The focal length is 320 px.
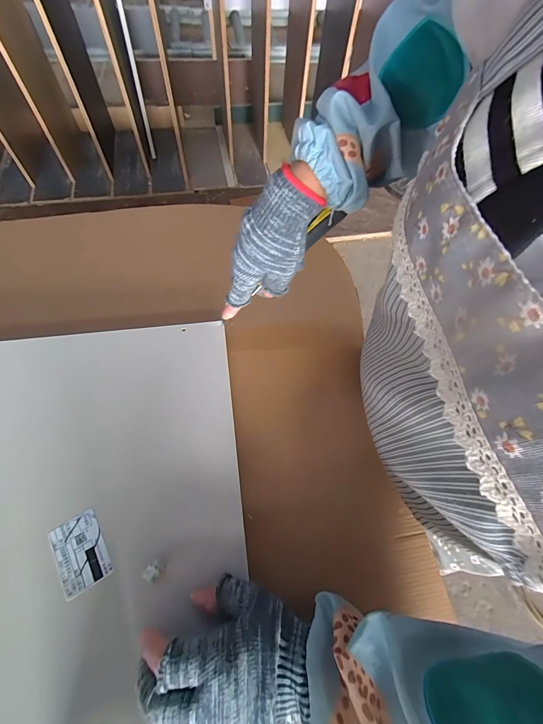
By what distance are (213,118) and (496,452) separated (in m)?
2.636

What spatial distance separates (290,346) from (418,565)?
0.877 feet

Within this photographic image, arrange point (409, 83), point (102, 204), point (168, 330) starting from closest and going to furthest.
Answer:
point (409, 83) → point (168, 330) → point (102, 204)

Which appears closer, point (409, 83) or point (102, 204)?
point (409, 83)

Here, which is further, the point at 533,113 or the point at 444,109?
the point at 444,109

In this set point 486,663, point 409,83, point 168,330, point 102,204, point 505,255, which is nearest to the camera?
point 505,255

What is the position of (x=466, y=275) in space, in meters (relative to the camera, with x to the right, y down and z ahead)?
(0.080, -0.036, 0.131)

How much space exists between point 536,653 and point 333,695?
0.406 ft

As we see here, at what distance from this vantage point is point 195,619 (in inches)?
9.70

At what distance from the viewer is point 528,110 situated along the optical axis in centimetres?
12.4

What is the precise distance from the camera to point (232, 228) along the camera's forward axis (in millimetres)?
657

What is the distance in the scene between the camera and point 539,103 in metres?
0.122

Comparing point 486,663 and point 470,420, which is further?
point 486,663

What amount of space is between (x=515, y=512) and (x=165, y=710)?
0.803 feet

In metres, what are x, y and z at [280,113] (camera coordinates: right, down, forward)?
(0.058, -1.590, 2.033)

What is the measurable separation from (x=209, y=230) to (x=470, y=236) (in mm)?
612

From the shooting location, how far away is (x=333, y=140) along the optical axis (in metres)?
0.260

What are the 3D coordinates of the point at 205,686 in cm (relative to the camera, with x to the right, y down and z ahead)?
(-4.3, 21.2, 20.8)

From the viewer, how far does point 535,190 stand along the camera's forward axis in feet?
0.381

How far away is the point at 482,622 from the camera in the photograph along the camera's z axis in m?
0.930

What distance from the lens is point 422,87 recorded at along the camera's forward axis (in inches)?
9.95

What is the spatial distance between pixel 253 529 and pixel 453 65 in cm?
42.0

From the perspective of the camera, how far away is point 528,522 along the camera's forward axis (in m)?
0.115
